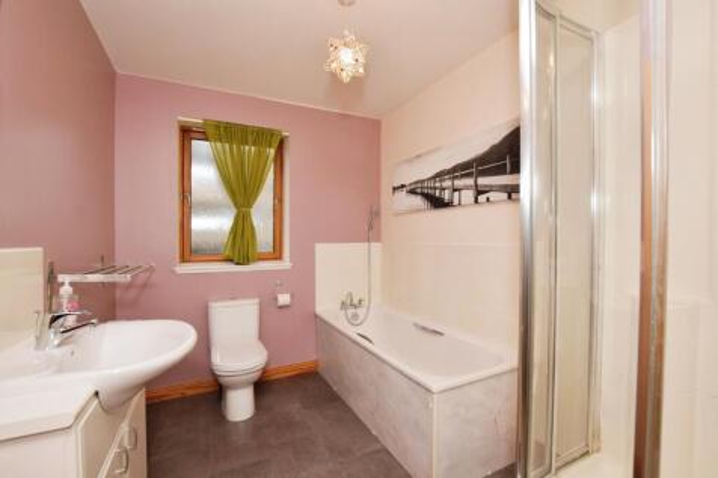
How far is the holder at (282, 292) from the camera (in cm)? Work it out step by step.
Edge pixels: (279, 280), (279, 308)
Actual span ≈ 25.0 cm
Apparent span = 308 − 280 = 28 px
Focal length ≈ 300 px
Depth = focal length × actual span / apparent span = 300 × 25.0 / 28 = 267.9 cm
